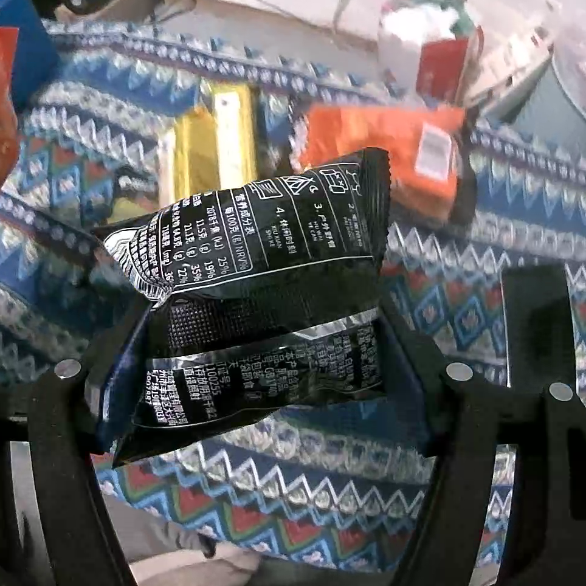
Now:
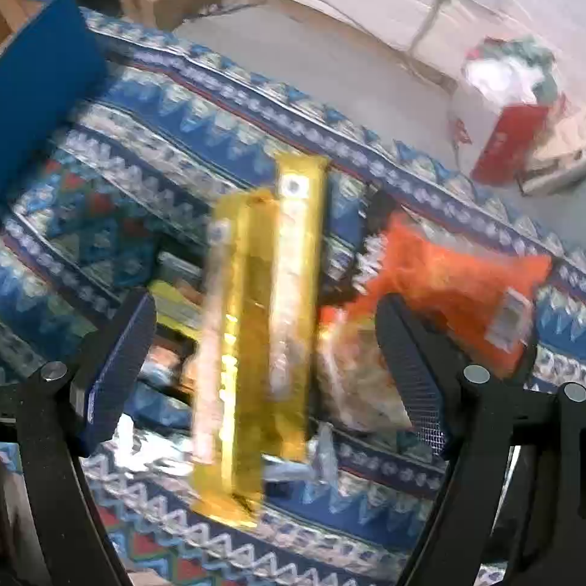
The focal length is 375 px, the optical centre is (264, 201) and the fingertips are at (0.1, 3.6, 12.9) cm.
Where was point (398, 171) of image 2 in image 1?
[317, 84]
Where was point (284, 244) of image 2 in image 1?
[223, 144]
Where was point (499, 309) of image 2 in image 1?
[422, 144]
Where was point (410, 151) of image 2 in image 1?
[325, 67]
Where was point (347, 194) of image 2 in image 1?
[275, 109]
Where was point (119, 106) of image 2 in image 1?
[72, 80]
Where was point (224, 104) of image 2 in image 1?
[160, 61]
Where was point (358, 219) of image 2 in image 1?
[287, 122]
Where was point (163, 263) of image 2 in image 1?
[123, 187]
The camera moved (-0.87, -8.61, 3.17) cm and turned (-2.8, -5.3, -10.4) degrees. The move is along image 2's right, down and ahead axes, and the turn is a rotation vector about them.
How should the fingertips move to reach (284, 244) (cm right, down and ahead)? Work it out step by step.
Same point in image 1: (223, 144)
Lens distortion: small
With the camera's turn undone = (223, 144) rotated by (2.8, 5.3, 10.4) degrees = (270, 122)
Disparity in y = 122 - 244 = -122 px
Pixels from centre = 122 - 201 = -79 px
Depth = (focal length * move down - pixels from centre * move ahead) / disparity = (375 * (-8.61) - (-79) * 3.17) / (-122) = (-3228.75 - (-250.43)) / (-122) = -2978.32 / (-122) = 24.4 cm
Right of the camera = (x - centre x) * depth / focal length = (284 - 264) * 24.4 / 375 = 1.3 cm
Down from the camera = (y - centre y) * depth / focal length = (244 - 201) * 24.4 / 375 = 2.8 cm
From the fingertips = (right, down, depth) - fingertips = (1.3, 2.8, 24.4) - (0.1, 3.6, 12.9) = (1.2, -0.8, 11.5) cm
Is that point where the fingertips would close? no
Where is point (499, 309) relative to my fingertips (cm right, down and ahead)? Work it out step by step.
Same point in image 1: (422, 144)
Lens distortion: too large to triangulate
Estimated depth ≈ 17.2 cm
Right of the camera ≈ 13.0 cm
Down from the camera ≈ 6.0 cm
From the fingertips = (right, down, depth) - fingertips = (13.0, 6.0, 17.2) - (0.1, 3.6, 12.9) = (12.9, 2.4, 4.3) cm
Is that point where the fingertips would close? no
